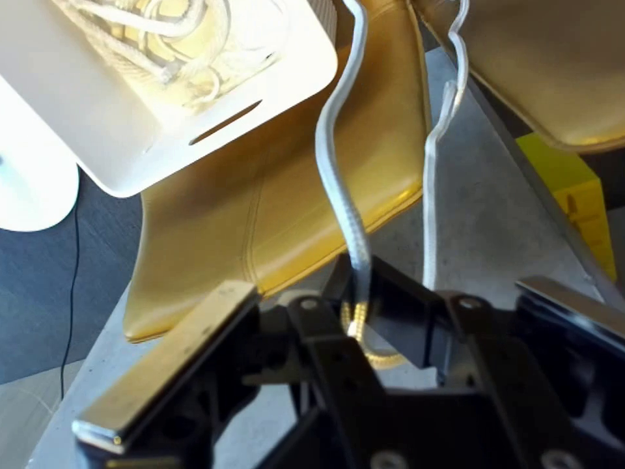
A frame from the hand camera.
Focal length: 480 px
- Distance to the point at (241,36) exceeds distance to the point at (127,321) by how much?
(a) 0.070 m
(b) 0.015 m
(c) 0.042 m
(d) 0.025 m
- a
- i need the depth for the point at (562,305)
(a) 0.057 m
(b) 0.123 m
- b
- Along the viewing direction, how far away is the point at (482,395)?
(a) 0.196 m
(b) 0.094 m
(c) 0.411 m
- b
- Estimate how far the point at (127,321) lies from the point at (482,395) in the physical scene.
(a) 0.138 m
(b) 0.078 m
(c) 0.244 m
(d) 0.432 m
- d
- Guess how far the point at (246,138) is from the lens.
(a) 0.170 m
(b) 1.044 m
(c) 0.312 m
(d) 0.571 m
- d
